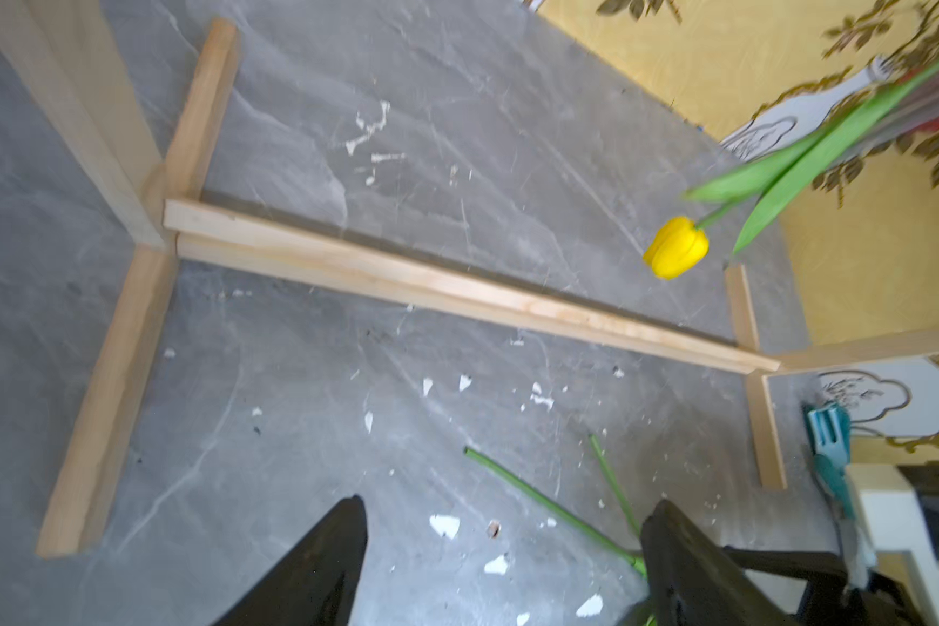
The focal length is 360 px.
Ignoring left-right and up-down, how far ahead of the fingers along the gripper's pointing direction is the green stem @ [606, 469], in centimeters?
16.3
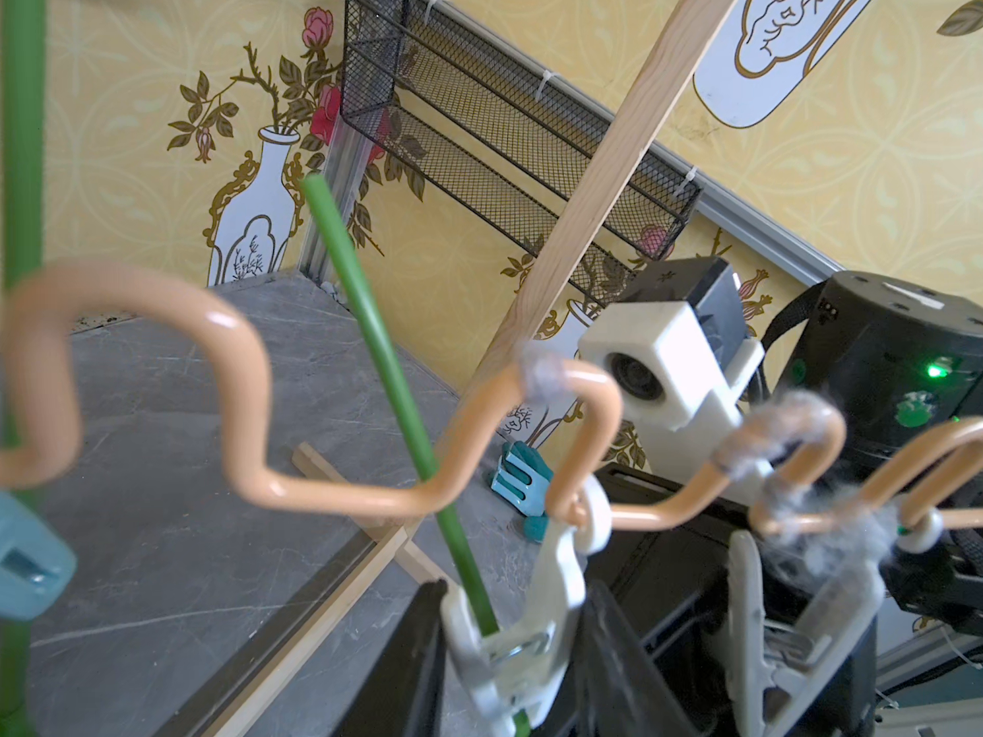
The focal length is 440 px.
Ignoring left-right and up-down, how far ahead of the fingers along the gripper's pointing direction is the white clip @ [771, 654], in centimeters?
1.1
